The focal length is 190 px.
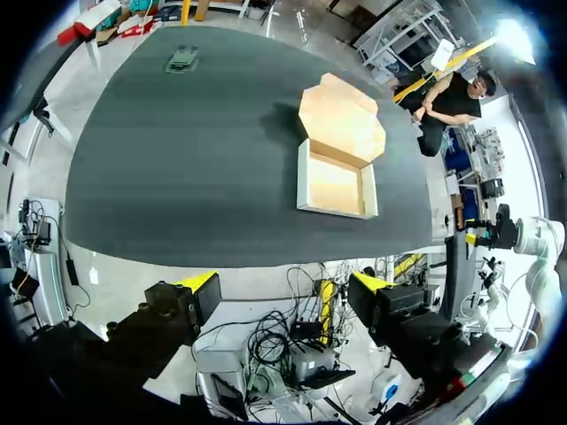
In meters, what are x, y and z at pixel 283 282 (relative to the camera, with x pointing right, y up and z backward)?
(-0.006, -0.457, -1.080)

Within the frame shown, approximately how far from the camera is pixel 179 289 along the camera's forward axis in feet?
0.23

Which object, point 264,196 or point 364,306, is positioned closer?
point 364,306

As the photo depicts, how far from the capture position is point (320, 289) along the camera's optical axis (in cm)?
114.7

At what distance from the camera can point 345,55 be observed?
80.70 inches

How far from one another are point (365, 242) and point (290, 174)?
0.828 ft

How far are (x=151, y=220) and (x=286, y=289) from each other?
981mm

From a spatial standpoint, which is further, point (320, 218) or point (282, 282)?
point (282, 282)

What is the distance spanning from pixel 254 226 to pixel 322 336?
3.843 ft

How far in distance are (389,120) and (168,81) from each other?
2.489 ft

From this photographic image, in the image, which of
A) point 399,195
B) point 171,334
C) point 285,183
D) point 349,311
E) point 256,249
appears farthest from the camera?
point 349,311

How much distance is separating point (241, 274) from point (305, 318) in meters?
0.49

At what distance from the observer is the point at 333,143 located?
38.5 cm

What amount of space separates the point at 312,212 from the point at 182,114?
33.6cm

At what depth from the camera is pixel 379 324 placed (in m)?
0.07

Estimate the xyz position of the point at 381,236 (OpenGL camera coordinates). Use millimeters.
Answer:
(265, -80, -464)

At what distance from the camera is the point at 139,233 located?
24.3 centimetres

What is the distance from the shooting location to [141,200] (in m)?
0.25

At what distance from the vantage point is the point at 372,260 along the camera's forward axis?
144.8cm

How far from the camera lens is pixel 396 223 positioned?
0.50m

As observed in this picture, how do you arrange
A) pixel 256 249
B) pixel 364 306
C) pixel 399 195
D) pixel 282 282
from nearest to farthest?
1. pixel 364 306
2. pixel 256 249
3. pixel 399 195
4. pixel 282 282

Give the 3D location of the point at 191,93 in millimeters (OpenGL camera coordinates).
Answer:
(-202, 249, -313)
